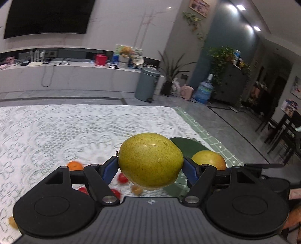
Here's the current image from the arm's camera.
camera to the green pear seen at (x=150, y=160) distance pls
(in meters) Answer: About 0.119 m from the camera.
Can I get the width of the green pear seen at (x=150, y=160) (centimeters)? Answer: Best guess: 6.3 cm.
